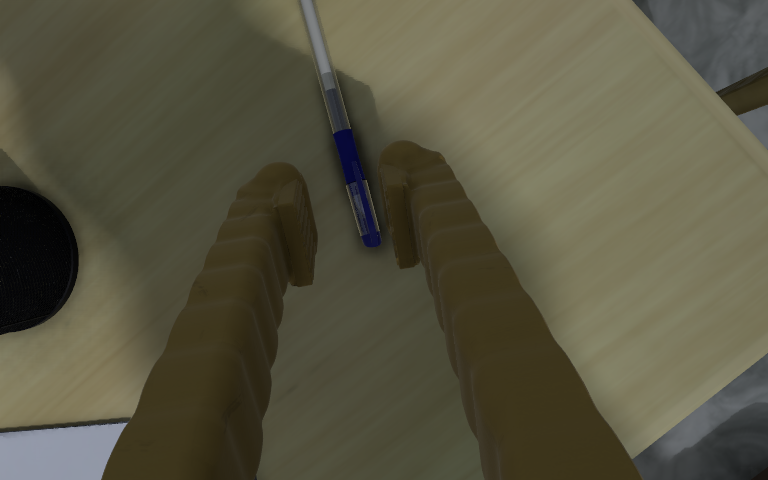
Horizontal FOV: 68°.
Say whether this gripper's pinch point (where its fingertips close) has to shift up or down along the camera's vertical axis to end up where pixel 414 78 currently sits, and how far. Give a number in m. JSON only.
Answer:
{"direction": "up", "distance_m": 0.072}

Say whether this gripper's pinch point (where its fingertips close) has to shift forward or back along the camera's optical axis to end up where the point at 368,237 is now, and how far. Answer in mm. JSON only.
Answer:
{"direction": "forward", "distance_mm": 68}

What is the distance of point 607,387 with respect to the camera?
302mm

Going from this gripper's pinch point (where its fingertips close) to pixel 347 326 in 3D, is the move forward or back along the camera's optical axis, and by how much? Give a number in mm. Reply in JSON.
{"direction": "forward", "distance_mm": 81}

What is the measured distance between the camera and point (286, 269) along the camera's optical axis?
0.200m

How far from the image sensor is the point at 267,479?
0.320 m

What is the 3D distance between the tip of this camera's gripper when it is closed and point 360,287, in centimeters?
9.0

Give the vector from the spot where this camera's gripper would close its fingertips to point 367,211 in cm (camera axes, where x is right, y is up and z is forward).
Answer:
(0.7, 0.0, 6.5)

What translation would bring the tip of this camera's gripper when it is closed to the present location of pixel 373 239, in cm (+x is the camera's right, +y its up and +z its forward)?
(1.0, -1.4, 6.5)

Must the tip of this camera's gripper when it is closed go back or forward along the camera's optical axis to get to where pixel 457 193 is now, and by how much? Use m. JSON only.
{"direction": "back", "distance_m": 0.049}

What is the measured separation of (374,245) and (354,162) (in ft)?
0.146

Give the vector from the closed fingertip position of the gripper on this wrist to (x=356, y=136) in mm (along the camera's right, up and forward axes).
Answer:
(0, 42, 78)

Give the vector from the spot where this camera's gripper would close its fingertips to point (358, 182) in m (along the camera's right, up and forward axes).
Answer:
(0.002, 0.015, 0.066)

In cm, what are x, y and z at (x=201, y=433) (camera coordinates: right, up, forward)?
(-3.1, -3.3, 9.8)

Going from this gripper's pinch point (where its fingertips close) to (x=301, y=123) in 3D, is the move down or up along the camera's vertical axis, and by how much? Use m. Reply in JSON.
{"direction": "up", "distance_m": 0.049}

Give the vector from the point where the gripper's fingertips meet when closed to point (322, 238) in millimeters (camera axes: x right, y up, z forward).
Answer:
(-19, -14, 81)

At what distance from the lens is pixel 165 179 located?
32.2cm

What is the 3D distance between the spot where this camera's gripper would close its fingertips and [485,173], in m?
0.102
